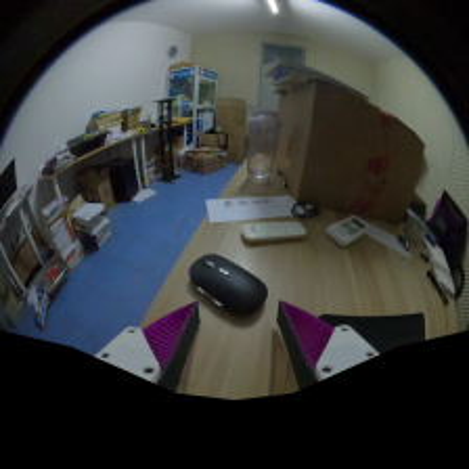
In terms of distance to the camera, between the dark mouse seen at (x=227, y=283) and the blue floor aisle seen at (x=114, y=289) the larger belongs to the blue floor aisle.
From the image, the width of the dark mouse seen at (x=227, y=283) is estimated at 5.4 cm.
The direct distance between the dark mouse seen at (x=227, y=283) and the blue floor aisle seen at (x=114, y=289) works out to 112.4 cm.
